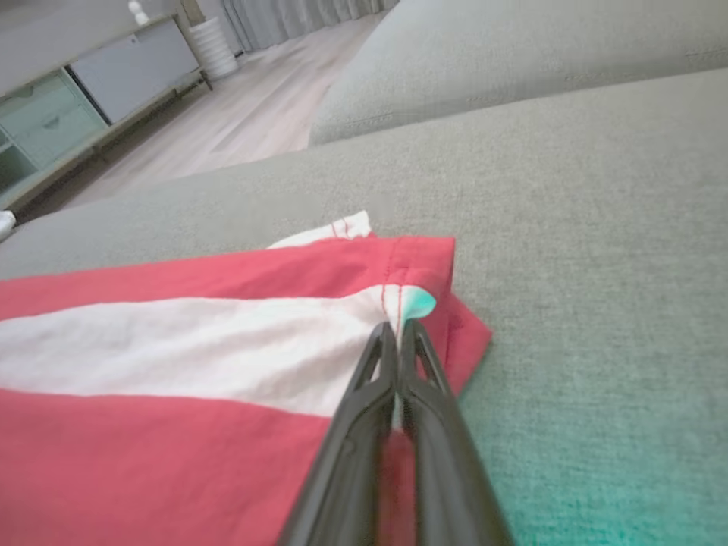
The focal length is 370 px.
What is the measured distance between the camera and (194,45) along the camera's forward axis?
8.811ft

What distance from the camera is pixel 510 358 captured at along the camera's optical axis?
0.385 ft

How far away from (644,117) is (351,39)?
2.841 metres

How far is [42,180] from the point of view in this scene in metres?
1.807

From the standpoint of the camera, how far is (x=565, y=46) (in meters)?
0.402

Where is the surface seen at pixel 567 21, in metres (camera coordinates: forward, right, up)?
(0.432, 0.237, 0.293)

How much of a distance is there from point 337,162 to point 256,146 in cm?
146.6

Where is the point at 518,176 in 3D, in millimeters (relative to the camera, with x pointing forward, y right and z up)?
(190, 79, 49)

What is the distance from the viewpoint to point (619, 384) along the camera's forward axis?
0.100 m

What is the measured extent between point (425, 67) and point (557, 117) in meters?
0.289

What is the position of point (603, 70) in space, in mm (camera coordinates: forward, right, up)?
(378, 247, 210)

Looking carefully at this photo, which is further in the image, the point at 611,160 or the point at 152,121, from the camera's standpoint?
the point at 152,121

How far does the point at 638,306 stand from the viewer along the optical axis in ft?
0.379

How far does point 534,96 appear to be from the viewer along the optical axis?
0.405 m

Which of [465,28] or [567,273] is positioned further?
[465,28]

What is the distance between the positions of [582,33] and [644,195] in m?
0.361

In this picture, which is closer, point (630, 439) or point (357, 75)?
point (630, 439)

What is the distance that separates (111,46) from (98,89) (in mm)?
268

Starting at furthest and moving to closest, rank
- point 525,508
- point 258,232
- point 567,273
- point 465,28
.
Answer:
point 465,28 → point 258,232 → point 567,273 → point 525,508

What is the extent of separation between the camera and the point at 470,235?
6.52 inches

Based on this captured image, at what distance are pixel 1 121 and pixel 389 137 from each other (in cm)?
217.1

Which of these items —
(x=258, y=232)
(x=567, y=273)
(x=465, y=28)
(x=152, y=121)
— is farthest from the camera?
(x=152, y=121)

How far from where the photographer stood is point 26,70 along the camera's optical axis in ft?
6.860
